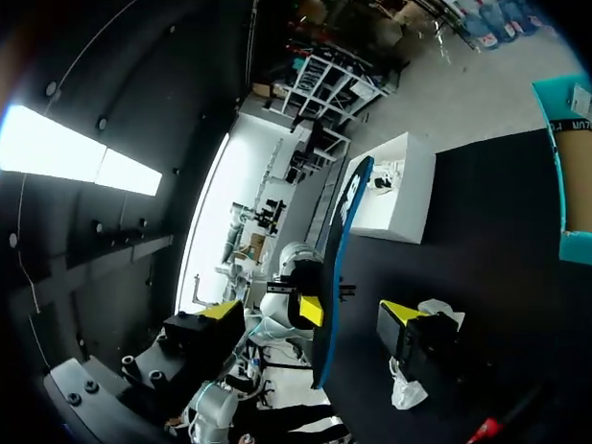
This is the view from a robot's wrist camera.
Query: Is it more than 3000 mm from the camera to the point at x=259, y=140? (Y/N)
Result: Y.
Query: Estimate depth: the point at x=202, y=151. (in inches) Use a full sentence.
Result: From the lens, the point at x=202, y=151 is about 169 in away.
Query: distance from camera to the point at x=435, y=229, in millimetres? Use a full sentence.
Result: From the viewpoint of this photo, the point at x=435, y=229 is 458 mm away.
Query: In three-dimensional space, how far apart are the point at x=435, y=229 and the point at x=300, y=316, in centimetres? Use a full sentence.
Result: From the point at x=435, y=229 to the point at x=300, y=316 it is 43 cm.
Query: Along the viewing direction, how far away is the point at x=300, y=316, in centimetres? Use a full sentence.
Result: The point at x=300, y=316 lies at roughly 31 cm from the camera.
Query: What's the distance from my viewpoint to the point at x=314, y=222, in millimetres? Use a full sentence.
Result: The point at x=314, y=222 appears at a camera distance of 1509 mm.
